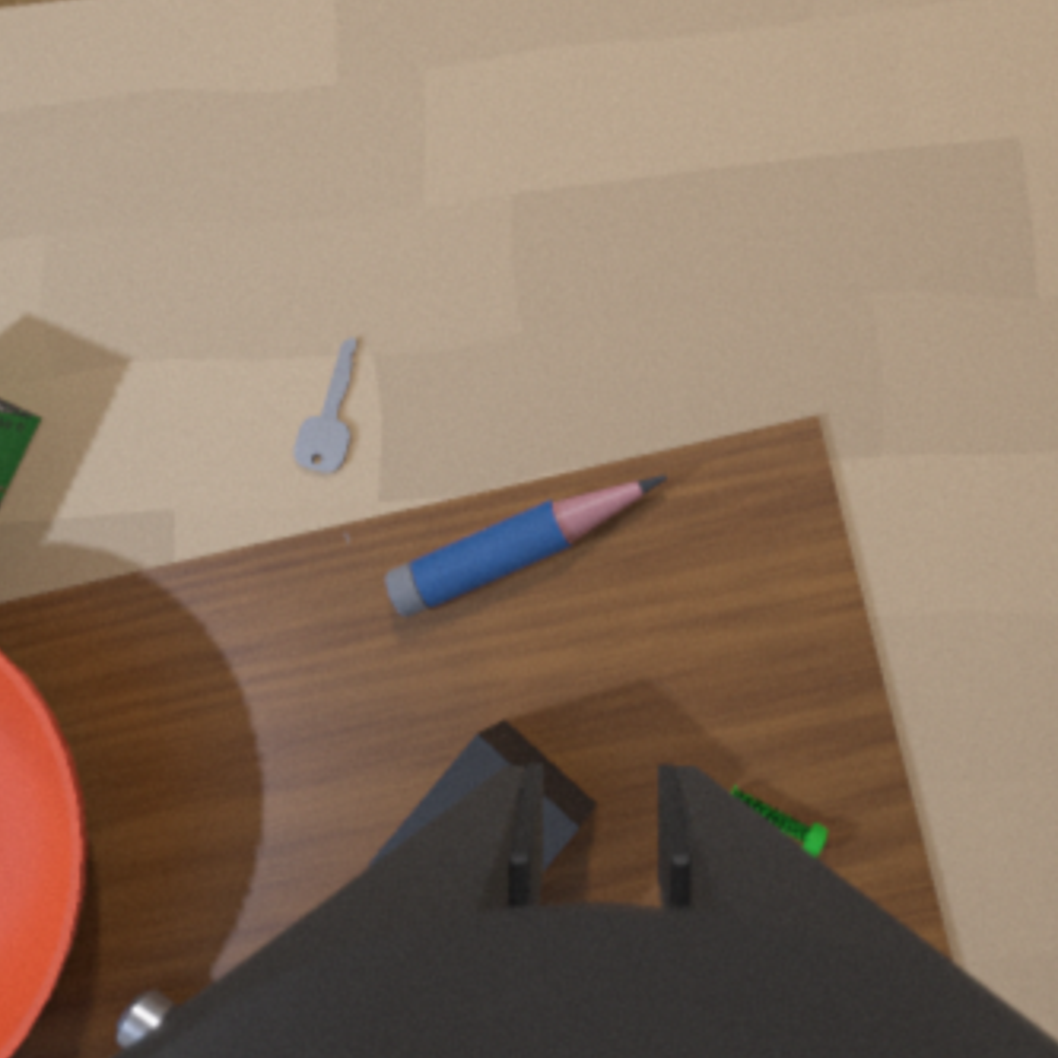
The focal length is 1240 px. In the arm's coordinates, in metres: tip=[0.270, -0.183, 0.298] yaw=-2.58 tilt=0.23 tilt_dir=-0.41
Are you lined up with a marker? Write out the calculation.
Marker: at (506, 548)
Spot straight below the gripper: (706, 672)
Gap right in the image ≈ -0.064 m
Gap up in the image ≈ 0.040 m
Image right, in the arm's axes = (cos(yaw), sin(yaw)) = (cos(-2.58), sin(-2.58)) = (-0.846, -0.533)
Image up, in the arm's axes = (-sin(yaw), cos(yaw)) = (0.533, -0.846)
Move = gap right × image right + gap up × image up = -0.064 × (-0.846, -0.533) + 0.040 × (0.533, -0.846) = (0.075, 0.000) m
Goal = tip + move = (0.270, -0.183) + (0.075, 0.000) = (0.345, -0.183) m
Length of the move = √(0.075² + 0.000²) = 0.075 m
Lined up (within 0.02 m)? 0.075 ≥ 0.02, so no
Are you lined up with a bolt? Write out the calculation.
Bolt: at (786, 821)
Spot straight below the gripper: (706, 672)
Gap right in the image ≈ 0.025 m
Gap up in the image ≈ -0.045 m
Image right, in the arm's axes = (cos(yaw), sin(yaw)) = (cos(-2.58), sin(-2.58)) = (-0.846, -0.533)
Image up, in the arm's axes = (-sin(yaw), cos(yaw)) = (0.533, -0.846)
Move = gap right × image right + gap up × image up = 0.025 × (-0.846, -0.533) + (-0.045) × (0.533, -0.846) = (-0.045, 0.025) m
Goal = tip + move = (0.270, -0.183) + (-0.045, 0.025) = (0.225, -0.158) m
Length of the move = √((-0.045)² + 0.025²) = 0.051 m
Lined up (within 0.02 m)? 0.051 ≥ 0.02, so no
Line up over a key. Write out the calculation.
Key: at (328, 424)
Spot straight below the gripper: (706, 672)
Gap right in the image ≈ -0.133 m
Gap up in the image ≈ 0.084 m
Image right, in the arm's axes = (cos(yaw), sin(yaw)) = (cos(-2.58), sin(-2.58)) = (-0.846, -0.533)
Image up, in the arm's axes = (-sin(yaw), cos(yaw)) = (0.533, -0.846)
Move = gap right × image right + gap up × image up = -0.133 × (-0.846, -0.533) + 0.084 × (0.533, -0.846) = (0.157, 0.000) m
Goal = tip + move = (0.270, -0.183) + (0.157, 0.000) = (0.427, -0.183) m
Length of the move = √(0.157² + 0.000²) = 0.157 m
Already lined up (within 0.02 m)? 0.157 ≥ 0.02, so no
